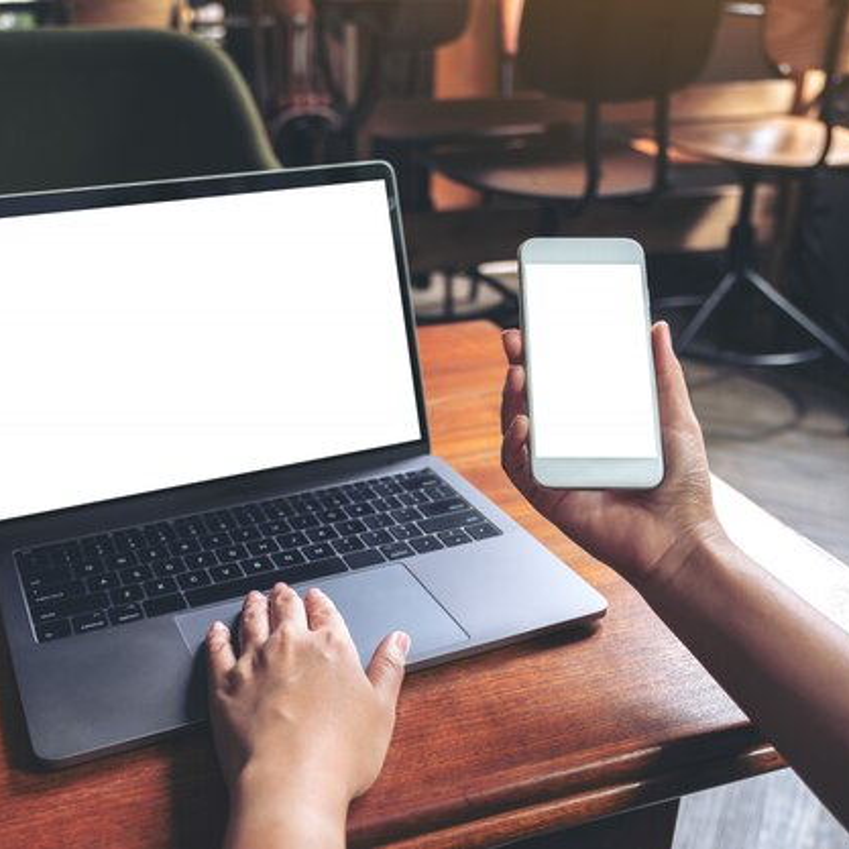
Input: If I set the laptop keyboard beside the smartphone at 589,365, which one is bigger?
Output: the laptop keyboard
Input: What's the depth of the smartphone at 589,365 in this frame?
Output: 812 mm
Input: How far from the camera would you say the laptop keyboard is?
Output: 822 mm
